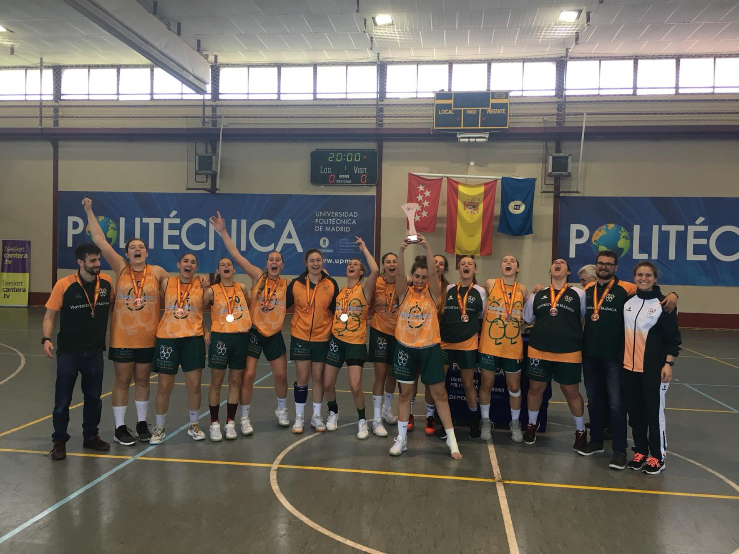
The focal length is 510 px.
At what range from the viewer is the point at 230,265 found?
5000 millimetres

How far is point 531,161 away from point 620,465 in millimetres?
11985

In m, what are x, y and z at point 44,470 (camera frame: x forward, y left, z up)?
(4.20, 2.69, -1.60)

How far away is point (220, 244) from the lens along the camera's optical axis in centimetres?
1596

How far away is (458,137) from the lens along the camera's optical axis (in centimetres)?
1456

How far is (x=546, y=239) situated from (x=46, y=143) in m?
16.2

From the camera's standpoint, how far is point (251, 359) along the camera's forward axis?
5129 millimetres

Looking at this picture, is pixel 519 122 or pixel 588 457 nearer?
pixel 588 457

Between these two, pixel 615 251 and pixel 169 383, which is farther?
pixel 615 251

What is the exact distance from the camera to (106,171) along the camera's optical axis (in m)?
16.4

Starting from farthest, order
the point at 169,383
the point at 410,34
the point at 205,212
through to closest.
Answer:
the point at 205,212, the point at 410,34, the point at 169,383

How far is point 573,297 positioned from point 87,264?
4472mm

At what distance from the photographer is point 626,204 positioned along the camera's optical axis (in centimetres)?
1466

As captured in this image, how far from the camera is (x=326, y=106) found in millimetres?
15703

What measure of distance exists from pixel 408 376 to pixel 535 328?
53.9 inches

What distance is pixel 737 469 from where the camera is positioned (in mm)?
4609

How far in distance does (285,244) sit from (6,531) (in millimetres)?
12886

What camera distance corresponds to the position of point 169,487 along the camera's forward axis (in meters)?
3.93

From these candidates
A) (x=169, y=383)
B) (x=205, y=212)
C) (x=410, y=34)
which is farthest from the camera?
(x=205, y=212)

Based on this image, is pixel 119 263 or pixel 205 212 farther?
pixel 205 212

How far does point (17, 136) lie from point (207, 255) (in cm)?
739

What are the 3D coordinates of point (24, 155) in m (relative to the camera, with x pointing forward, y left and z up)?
(16.64, 11.32, 3.98)

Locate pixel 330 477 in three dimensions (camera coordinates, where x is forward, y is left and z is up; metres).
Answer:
(4.18, 0.32, -1.65)
